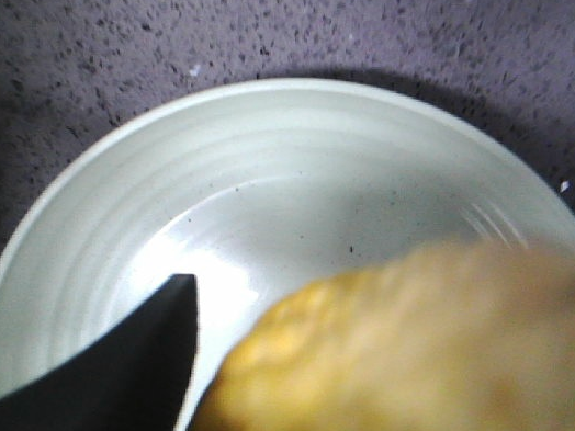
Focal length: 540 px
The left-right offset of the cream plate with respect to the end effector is 1.6 cm left.
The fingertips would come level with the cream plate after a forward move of 6.4 cm.
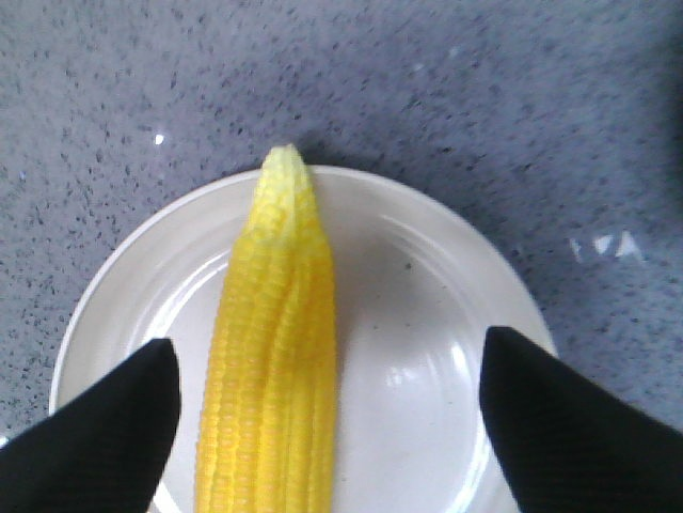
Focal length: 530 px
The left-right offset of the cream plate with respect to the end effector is 3.8 cm right.
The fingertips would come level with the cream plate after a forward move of 8.8 cm.
